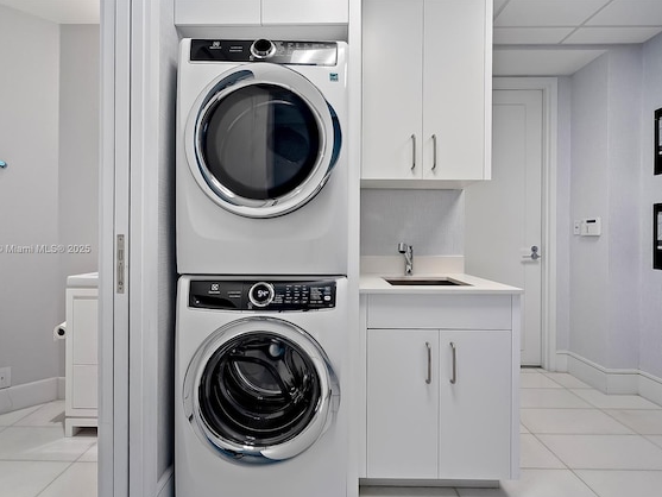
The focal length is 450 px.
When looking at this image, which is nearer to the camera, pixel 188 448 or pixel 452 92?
pixel 188 448

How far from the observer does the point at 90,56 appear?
2731mm

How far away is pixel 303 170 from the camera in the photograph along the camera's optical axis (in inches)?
65.3

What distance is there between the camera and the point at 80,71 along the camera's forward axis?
2.73 metres

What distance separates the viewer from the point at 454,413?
5.94ft

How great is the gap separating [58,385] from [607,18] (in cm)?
396

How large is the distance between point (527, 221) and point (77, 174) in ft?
10.5

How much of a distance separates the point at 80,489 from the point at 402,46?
7.67ft

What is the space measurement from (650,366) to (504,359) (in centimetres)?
186

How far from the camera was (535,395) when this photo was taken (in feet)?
9.99

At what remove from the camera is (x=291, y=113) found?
65.4 inches

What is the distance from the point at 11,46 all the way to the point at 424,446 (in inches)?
121

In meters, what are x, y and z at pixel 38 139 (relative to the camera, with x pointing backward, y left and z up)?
(-2.68, 1.76, 0.65)

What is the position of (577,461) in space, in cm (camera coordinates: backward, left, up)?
(-214, -114, -99)

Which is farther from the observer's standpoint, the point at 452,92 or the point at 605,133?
the point at 605,133

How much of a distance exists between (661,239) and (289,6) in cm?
263

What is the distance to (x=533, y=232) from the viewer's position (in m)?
3.60

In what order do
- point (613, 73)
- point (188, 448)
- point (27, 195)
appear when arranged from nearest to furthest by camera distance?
point (188, 448) < point (27, 195) < point (613, 73)

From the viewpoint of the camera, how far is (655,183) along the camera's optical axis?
2.96 metres

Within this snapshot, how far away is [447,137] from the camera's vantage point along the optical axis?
211 centimetres

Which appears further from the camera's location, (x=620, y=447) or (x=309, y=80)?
(x=620, y=447)

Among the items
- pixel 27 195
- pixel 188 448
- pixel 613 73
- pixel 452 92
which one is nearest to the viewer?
pixel 188 448

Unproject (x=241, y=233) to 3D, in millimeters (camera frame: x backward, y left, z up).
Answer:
(-1682, 332, 55)
